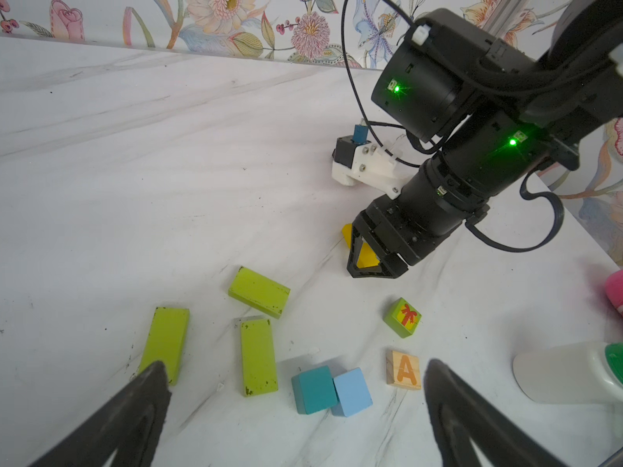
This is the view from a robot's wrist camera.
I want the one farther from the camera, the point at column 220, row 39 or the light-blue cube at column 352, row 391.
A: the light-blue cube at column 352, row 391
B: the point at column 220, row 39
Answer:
B
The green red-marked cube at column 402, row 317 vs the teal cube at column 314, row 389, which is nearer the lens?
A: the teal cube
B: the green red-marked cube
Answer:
A
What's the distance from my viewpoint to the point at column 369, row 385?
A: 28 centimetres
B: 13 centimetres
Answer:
A
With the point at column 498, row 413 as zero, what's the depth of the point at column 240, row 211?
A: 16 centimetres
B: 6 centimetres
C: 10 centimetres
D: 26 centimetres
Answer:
D
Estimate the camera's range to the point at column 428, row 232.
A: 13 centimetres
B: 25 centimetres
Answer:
B
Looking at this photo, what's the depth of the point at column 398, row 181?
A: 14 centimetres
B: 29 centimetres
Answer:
B
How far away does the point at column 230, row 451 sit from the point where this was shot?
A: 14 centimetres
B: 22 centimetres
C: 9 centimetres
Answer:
B
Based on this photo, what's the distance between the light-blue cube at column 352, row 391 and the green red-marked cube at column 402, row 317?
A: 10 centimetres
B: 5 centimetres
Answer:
A
